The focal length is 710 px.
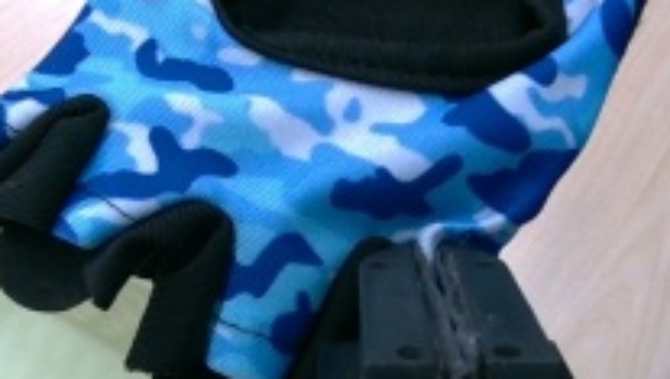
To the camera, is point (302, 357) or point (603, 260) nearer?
point (302, 357)

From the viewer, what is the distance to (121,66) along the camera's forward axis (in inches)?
4.82

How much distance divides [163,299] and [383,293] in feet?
0.100

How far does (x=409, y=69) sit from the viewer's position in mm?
117

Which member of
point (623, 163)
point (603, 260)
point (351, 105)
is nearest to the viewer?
point (351, 105)

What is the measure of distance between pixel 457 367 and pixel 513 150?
0.044m

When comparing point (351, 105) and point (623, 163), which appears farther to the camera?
point (623, 163)

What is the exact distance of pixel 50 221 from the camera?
3.78 inches

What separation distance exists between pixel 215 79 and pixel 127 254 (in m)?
0.038

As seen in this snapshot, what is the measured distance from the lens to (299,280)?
3.86 inches

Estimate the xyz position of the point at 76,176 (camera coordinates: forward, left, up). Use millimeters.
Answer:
(98, 35, 2)

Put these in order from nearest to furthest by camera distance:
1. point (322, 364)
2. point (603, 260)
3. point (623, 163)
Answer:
1. point (322, 364)
2. point (603, 260)
3. point (623, 163)

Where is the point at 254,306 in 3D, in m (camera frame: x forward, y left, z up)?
(0.097, 0.011, -0.016)

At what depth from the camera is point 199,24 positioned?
0.405ft

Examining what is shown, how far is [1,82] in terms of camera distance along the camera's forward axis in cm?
41.6

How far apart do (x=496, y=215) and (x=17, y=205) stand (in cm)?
6.6

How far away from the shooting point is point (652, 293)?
9.95 inches

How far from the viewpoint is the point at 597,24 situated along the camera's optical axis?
116 mm

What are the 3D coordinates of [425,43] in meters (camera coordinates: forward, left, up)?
(0.110, -0.014, 0.022)

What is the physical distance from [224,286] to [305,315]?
1.2cm

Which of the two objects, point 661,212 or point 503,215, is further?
point 661,212

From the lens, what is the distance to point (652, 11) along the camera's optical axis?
353 millimetres

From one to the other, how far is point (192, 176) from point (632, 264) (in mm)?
213
